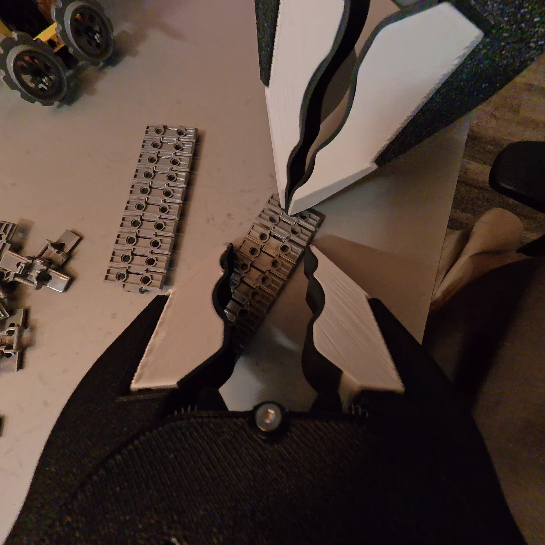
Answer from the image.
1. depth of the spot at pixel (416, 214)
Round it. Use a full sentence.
The spot at pixel (416, 214) is at a depth of 16 centimeters.
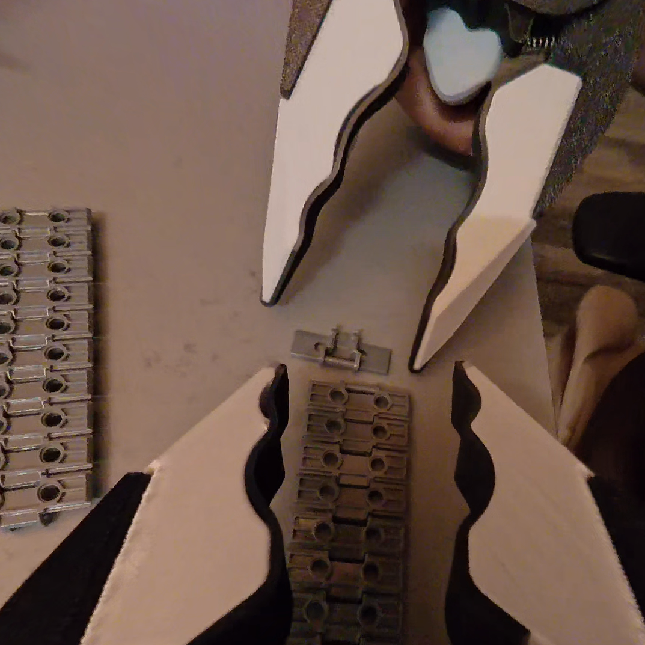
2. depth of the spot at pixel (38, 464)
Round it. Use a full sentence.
The spot at pixel (38, 464) is at a depth of 15 centimeters.
